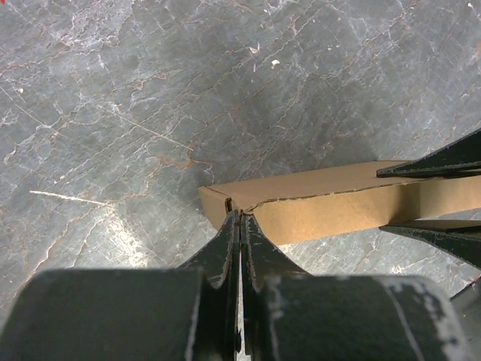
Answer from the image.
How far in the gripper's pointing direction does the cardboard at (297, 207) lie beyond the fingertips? 0.013 metres.
